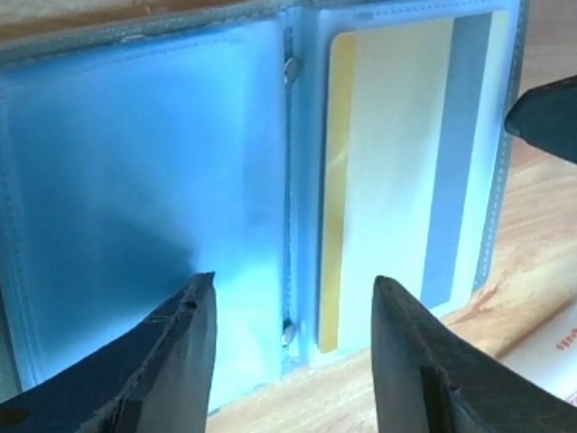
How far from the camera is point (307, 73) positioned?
0.469 ft

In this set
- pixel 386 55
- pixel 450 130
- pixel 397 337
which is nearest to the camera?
pixel 397 337

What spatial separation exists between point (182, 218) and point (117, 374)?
53 millimetres

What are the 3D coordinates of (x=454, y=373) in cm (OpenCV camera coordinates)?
(2.2, 2.1, 9.1)

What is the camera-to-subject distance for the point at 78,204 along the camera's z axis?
121mm

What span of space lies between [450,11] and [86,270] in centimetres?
9.9

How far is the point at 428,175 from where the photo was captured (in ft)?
0.574

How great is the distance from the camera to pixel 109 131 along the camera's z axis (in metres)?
0.120

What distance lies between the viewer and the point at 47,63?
11.1cm

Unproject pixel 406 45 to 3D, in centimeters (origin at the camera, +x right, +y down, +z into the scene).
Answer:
(2.7, -3.9, 15.1)

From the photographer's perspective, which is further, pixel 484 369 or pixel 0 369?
pixel 0 369

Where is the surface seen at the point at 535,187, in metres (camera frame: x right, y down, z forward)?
(0.090, -0.011, 0.243)

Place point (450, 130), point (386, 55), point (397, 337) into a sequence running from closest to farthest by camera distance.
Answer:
point (397, 337), point (386, 55), point (450, 130)

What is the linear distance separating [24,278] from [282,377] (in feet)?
0.307

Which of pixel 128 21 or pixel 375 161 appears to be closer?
pixel 128 21

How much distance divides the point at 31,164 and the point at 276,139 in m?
0.052

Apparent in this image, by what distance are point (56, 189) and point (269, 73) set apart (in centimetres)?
4.8

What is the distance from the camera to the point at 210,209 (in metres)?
0.141

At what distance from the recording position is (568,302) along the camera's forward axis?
1.004 ft

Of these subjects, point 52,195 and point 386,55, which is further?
point 386,55

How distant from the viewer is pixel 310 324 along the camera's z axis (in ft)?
0.571

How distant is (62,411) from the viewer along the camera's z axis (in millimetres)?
75

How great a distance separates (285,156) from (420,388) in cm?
7.3
